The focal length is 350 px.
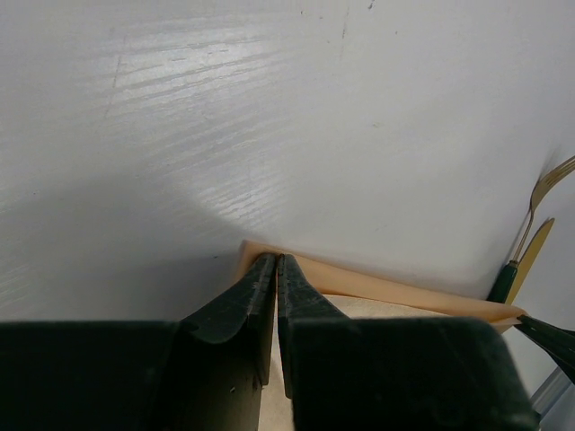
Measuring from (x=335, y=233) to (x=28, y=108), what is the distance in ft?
0.42

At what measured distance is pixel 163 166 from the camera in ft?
0.38

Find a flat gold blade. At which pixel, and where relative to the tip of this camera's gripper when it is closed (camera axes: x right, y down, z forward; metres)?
[536,251], offset (0.236, 0.013, 0.175)

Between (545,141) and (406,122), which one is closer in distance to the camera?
(406,122)

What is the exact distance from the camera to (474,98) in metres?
0.20

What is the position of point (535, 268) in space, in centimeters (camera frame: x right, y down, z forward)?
(24.7, 4.9, 34.9)

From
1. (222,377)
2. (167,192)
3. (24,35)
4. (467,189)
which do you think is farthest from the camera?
(467,189)

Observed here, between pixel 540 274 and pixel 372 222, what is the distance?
0.941 feet

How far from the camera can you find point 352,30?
142 mm

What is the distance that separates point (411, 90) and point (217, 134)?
104 millimetres

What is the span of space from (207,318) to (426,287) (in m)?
0.19

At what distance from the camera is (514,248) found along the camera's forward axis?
0.998 ft

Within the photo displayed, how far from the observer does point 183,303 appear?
5.35 inches

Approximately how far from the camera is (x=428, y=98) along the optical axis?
181mm

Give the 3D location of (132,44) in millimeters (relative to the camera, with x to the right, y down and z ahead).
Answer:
(-46, -51, 101)

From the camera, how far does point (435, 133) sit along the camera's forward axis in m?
0.19

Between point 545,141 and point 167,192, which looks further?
point 545,141

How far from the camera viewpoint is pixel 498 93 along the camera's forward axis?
21.8 cm
